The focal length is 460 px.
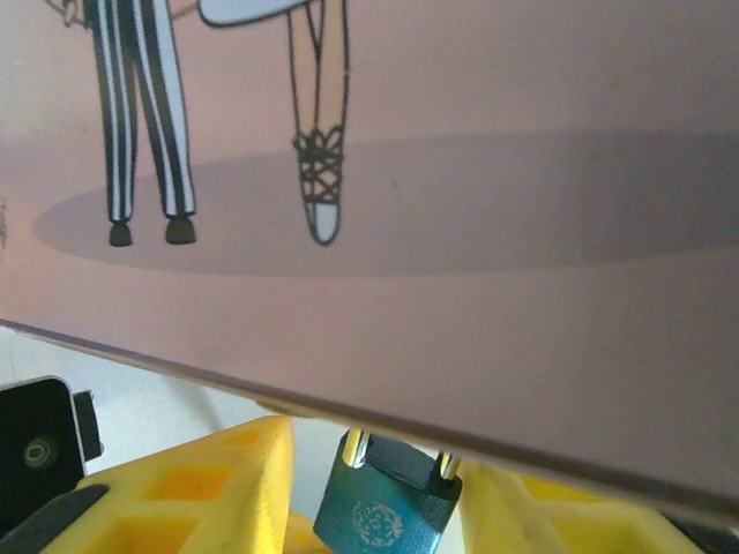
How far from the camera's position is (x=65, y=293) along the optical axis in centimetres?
7.7

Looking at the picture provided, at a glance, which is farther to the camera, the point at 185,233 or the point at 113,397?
the point at 113,397

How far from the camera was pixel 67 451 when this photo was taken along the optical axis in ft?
0.46

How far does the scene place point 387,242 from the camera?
3.8cm

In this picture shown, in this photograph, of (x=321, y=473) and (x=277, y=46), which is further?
(x=321, y=473)

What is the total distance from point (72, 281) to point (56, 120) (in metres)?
0.03

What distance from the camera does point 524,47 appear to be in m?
0.03

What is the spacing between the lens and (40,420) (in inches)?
5.25

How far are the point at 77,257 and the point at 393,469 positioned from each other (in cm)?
6.4

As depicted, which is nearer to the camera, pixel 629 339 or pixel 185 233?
pixel 629 339

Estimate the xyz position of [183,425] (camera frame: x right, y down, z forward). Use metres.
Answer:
(-0.089, 0.072, 0.218)

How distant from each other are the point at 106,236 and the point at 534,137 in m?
0.06

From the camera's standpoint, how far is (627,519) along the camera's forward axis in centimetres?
5.3

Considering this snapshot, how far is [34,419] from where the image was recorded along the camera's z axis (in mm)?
132

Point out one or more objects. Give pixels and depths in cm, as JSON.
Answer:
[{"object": "padlock", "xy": [380, 508], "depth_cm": 8.2}]

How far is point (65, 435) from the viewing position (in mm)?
140

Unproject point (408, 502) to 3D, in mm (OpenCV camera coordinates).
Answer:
(7, 40, 80)
